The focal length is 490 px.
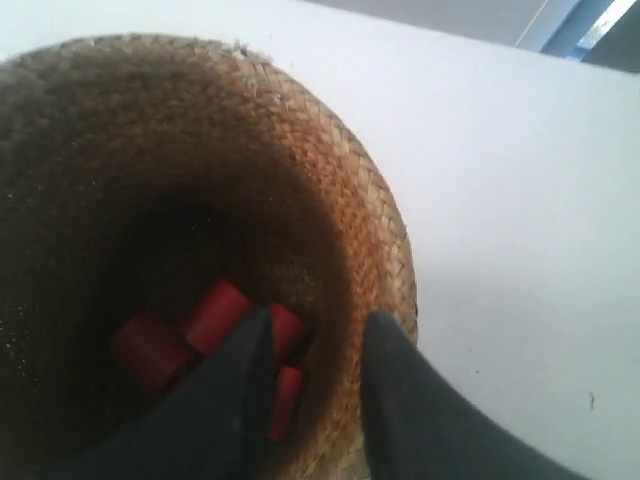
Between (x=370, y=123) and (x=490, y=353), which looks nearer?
(x=490, y=353)

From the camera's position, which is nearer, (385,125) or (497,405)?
(497,405)

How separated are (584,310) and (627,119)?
215 millimetres

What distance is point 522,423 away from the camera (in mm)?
425

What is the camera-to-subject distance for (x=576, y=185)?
49.7 centimetres

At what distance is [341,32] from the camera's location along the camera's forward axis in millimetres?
544

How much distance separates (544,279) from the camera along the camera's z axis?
1.527 feet

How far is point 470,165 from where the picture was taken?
0.500 m

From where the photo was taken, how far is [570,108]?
1.722ft

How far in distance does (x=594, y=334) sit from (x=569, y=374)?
0.045 m

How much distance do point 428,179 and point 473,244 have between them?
0.077 metres

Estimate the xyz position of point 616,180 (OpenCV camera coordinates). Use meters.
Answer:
(0.299, -0.038, 0.500)

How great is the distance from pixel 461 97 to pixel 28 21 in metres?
0.470

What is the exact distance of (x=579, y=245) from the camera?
477mm

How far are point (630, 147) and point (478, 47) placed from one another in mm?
188

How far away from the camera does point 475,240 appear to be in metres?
0.475

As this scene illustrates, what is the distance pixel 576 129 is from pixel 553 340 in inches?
8.71

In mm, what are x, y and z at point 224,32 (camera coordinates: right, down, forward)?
(-102, -201, 535)

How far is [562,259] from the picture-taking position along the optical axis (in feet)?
1.549

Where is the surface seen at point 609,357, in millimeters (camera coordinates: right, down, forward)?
(259, 124, 444)
